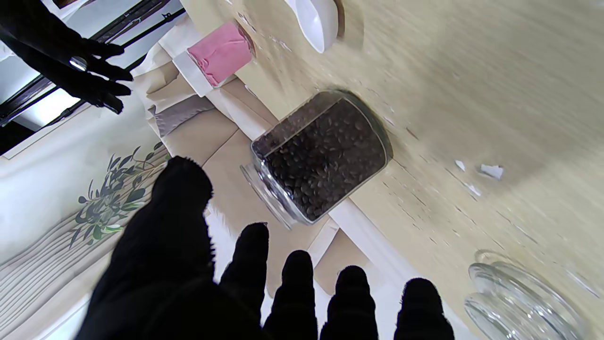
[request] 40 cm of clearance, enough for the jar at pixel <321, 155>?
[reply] Yes
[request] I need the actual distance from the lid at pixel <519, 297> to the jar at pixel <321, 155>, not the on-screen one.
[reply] 19.8 cm
